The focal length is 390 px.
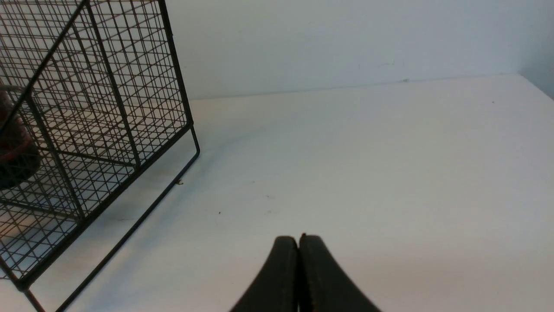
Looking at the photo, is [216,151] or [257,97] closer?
[216,151]

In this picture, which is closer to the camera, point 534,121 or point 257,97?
point 534,121

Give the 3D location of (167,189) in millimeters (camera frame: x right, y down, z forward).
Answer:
(-126, 28, 421)

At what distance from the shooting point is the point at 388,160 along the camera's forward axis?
43.4cm

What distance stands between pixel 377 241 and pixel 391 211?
4.2 centimetres

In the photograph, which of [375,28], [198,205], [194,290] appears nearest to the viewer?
[194,290]

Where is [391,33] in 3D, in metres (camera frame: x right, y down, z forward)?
(0.154, -0.190, 0.575)

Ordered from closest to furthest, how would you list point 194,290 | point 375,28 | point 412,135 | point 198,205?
point 194,290
point 198,205
point 412,135
point 375,28

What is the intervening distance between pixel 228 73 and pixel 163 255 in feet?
1.168

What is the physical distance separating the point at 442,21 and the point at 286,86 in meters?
0.245

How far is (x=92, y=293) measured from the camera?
315 millimetres

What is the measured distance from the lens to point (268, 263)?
9.6 cm

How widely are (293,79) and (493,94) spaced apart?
288mm

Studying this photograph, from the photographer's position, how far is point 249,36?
0.586 meters

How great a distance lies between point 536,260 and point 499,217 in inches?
1.97

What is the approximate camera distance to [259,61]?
607 millimetres

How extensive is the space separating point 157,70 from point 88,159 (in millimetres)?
177

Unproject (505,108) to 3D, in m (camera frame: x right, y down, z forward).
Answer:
(0.284, -0.070, 0.509)

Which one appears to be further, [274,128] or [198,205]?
[274,128]

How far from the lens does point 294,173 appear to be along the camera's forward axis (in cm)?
42.8

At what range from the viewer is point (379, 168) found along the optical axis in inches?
16.64

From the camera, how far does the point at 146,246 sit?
1.164 feet

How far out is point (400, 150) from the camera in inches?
17.66
